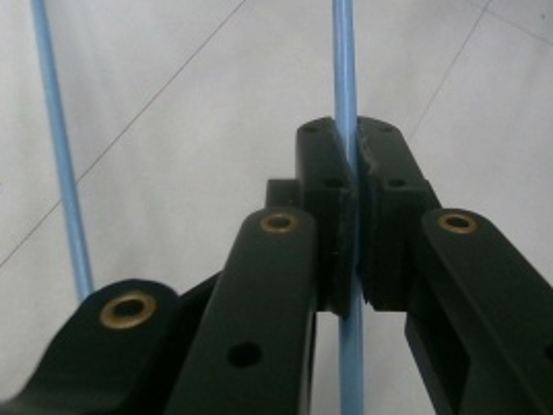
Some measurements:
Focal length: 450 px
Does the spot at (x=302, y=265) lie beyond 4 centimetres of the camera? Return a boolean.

True

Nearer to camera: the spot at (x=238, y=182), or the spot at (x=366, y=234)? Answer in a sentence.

Between the spot at (x=238, y=182) and the spot at (x=366, y=234), the one more in the foreground is the spot at (x=366, y=234).

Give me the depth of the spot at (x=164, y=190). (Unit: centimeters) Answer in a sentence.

The picture puts the spot at (x=164, y=190) at a depth of 16.2 centimetres.

